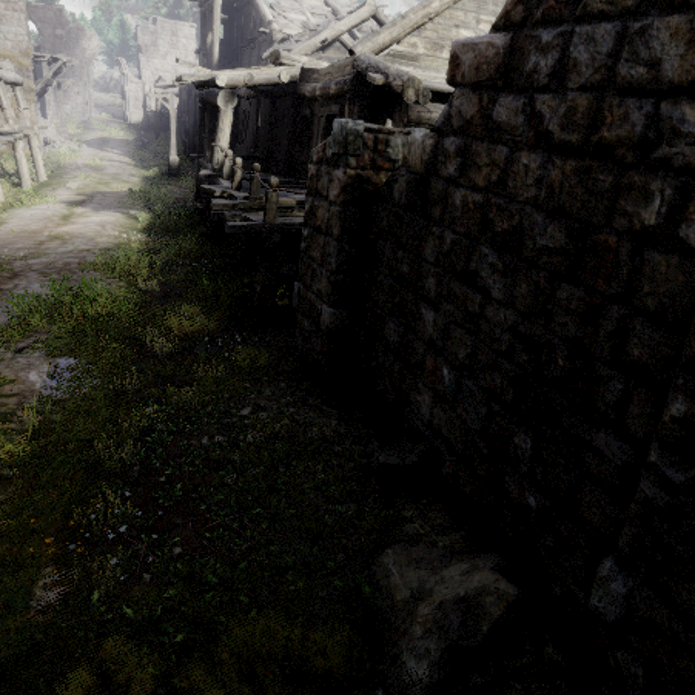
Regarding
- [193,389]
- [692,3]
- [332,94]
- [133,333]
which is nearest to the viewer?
[692,3]

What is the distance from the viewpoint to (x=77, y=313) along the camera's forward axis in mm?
8169

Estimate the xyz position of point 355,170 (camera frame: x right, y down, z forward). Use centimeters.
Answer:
(9, -213, 569)

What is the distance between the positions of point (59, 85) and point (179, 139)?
39.2 ft

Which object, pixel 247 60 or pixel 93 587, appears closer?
pixel 93 587

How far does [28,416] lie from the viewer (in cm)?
568

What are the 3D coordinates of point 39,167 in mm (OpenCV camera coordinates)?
(-15565, -9185, 24086)

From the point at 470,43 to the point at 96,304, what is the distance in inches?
283

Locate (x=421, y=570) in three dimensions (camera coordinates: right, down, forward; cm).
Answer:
(61, 180, 425)

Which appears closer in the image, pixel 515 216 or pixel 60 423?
pixel 515 216

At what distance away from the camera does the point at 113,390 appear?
650 centimetres

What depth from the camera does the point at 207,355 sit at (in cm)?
764

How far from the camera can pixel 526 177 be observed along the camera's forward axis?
367 centimetres

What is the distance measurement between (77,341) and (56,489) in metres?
3.11

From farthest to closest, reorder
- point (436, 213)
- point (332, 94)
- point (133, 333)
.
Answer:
point (332, 94) > point (133, 333) > point (436, 213)

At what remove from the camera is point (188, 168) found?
33.8 m

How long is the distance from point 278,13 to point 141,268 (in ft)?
71.5

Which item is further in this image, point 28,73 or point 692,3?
point 28,73

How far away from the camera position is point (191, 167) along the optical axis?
1356 inches

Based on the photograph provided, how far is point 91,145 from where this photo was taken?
37.5 metres

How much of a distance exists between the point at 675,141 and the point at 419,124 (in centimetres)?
686

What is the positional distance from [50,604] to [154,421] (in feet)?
8.06
